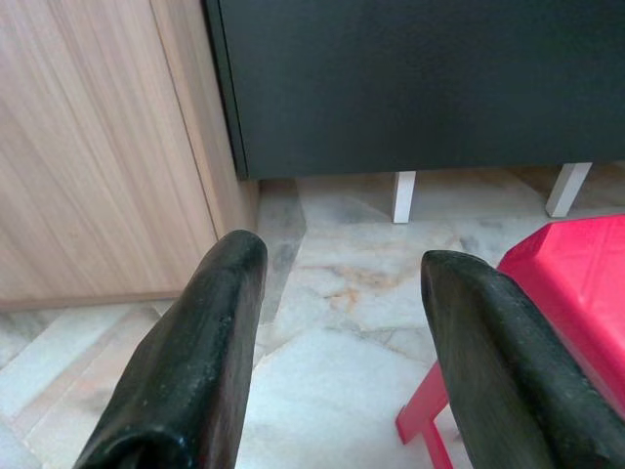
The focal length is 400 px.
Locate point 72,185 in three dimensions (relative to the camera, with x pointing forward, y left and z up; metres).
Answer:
(0.572, 0.351, 0.068)

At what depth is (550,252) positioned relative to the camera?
30.8cm

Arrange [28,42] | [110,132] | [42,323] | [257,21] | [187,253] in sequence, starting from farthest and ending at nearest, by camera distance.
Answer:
[42,323] → [187,253] → [257,21] → [110,132] → [28,42]

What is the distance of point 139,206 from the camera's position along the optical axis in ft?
1.985

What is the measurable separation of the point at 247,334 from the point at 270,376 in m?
0.675

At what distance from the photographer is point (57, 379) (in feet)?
2.343

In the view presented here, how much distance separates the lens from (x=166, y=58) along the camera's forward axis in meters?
0.462

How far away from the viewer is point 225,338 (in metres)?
0.062

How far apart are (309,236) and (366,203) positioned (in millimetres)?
200

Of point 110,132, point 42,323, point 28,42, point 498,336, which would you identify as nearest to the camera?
point 498,336

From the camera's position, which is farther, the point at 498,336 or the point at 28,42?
the point at 28,42

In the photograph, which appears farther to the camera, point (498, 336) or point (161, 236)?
point (161, 236)

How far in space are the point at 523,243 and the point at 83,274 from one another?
69.4cm

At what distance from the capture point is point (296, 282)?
2.853 ft

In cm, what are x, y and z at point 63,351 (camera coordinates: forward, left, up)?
(75.9, 48.3, -22.9)

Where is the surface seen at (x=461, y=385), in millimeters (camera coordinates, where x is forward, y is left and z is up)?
(80, -30, -31)

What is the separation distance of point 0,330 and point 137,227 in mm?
439

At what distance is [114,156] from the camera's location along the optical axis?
544mm

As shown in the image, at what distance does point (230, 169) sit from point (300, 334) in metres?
0.339

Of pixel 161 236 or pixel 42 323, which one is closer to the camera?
pixel 161 236

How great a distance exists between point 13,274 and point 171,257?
0.283 m

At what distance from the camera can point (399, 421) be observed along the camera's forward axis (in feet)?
2.056

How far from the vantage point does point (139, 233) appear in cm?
64.1
